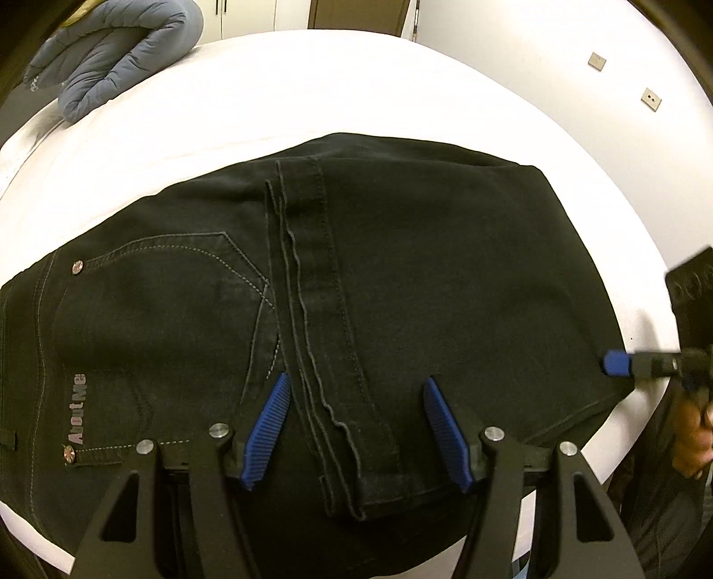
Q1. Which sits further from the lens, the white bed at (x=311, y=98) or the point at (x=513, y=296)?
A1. That's the white bed at (x=311, y=98).

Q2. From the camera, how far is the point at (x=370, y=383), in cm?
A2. 11.2 centimeters from the camera.

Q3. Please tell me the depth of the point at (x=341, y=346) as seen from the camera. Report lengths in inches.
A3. I'd say 4.6 inches.

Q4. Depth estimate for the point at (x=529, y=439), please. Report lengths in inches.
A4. I'd estimate 4.2 inches.

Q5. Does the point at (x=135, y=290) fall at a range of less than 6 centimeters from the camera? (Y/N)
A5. N.

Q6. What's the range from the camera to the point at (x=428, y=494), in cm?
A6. I'd say 9.3 centimeters.

